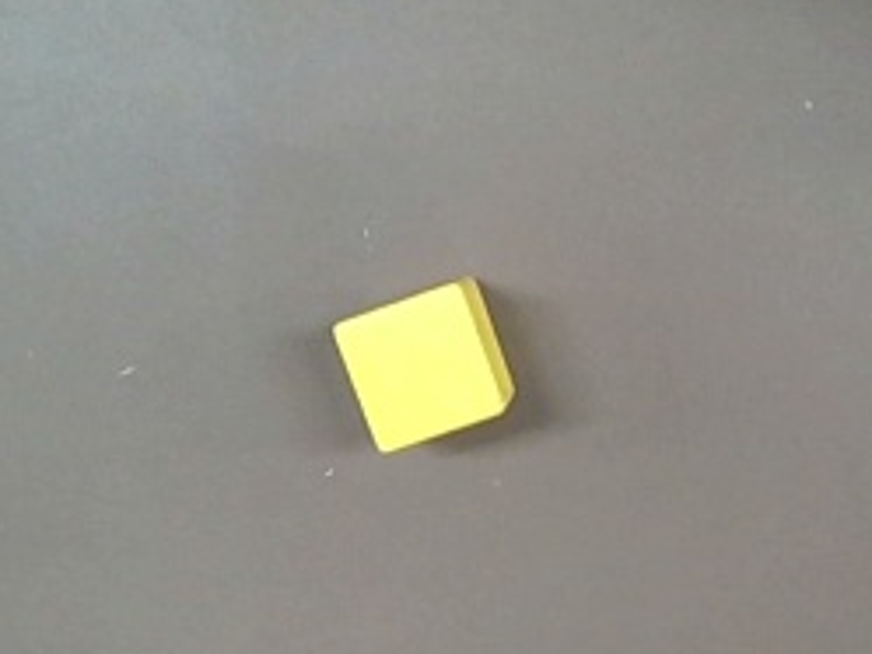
Query: Quick check: width of the yellow block? Answer in millimetres. Leave out the unit.
Result: 53
